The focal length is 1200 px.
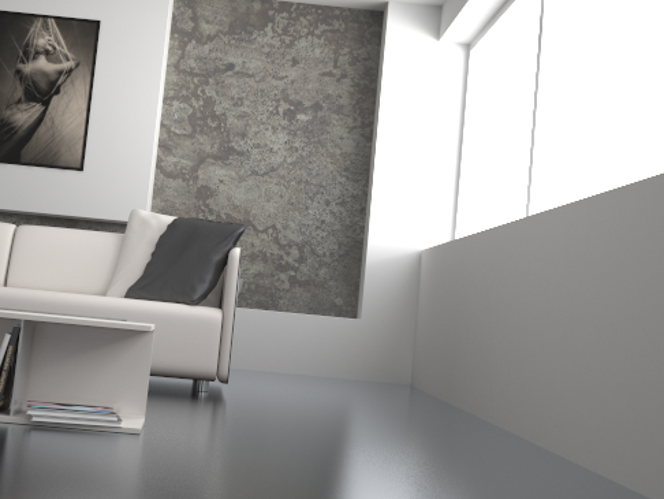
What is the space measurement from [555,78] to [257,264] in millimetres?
2887

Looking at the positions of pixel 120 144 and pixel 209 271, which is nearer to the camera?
pixel 209 271

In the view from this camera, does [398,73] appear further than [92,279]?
Yes

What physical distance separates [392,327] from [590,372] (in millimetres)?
4003

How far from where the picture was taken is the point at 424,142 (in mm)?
7915

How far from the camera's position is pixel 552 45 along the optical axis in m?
5.86

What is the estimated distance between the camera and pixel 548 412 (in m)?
4.34

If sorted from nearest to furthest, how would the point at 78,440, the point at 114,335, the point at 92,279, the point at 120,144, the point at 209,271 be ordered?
the point at 78,440 < the point at 114,335 < the point at 209,271 < the point at 92,279 < the point at 120,144

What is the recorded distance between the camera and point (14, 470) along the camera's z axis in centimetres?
261

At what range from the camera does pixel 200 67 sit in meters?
8.11

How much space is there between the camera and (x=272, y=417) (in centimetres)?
451

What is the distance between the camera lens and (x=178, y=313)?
17.6ft

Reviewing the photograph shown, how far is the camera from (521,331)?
4.87 metres

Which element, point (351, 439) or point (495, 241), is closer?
point (351, 439)

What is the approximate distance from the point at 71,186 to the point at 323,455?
185 inches

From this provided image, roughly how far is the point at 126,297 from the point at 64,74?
8.44ft

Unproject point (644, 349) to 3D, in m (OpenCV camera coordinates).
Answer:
(0.86, 0.27, 3.38)

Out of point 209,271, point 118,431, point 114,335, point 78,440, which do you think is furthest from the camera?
point 209,271

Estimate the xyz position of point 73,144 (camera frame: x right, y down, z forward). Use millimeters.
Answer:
(-1684, -685, 7747)

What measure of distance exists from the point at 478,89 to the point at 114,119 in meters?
2.40

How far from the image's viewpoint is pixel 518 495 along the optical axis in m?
3.03

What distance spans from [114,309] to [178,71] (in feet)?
10.3

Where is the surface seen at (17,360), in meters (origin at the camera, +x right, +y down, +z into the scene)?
(-0.93, 0.32, 3.54)
